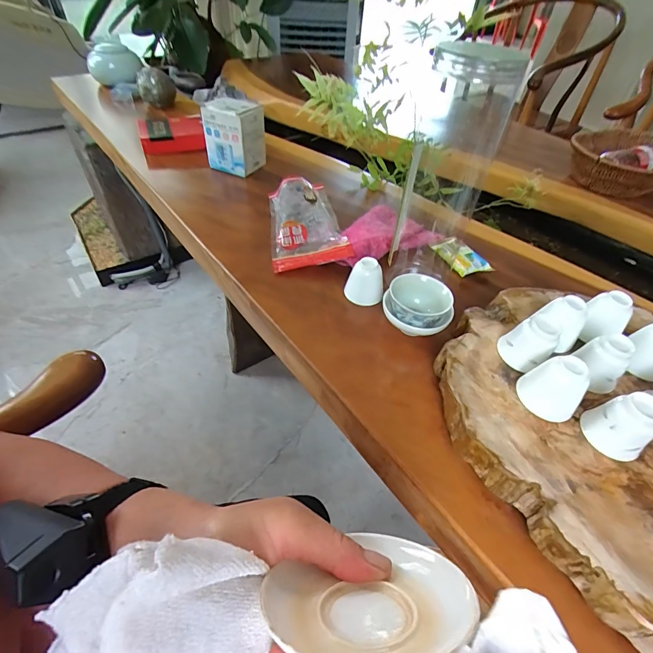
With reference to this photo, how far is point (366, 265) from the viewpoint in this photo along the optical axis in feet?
1.62

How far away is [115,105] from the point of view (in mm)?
1087

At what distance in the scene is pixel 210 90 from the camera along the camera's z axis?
1104 millimetres

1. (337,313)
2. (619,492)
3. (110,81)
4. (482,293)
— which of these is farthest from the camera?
(110,81)

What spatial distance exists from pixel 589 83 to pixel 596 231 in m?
1.24

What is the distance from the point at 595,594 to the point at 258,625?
0.26 metres

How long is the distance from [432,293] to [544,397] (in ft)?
0.58

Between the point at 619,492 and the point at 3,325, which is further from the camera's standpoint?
the point at 3,325

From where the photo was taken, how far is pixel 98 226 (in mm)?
1750

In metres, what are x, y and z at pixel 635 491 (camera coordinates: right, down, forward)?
(0.260, 0.139, 0.318)

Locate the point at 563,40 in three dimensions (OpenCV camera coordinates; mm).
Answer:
(1050, -1271, 1685)

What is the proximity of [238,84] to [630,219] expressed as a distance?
1.06 m

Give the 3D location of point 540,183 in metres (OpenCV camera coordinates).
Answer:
(0.437, -0.291, 0.774)

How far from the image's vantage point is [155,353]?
131.0cm

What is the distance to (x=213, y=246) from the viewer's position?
2.019 ft

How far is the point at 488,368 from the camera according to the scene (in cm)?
39.0

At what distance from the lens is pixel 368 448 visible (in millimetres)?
398

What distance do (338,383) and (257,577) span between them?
26.2 centimetres

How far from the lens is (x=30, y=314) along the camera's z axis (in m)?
1.44

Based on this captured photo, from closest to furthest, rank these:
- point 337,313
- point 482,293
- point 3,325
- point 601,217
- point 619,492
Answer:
1. point 619,492
2. point 337,313
3. point 482,293
4. point 601,217
5. point 3,325

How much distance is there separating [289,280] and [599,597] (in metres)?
0.44

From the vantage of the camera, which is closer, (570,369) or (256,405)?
(570,369)
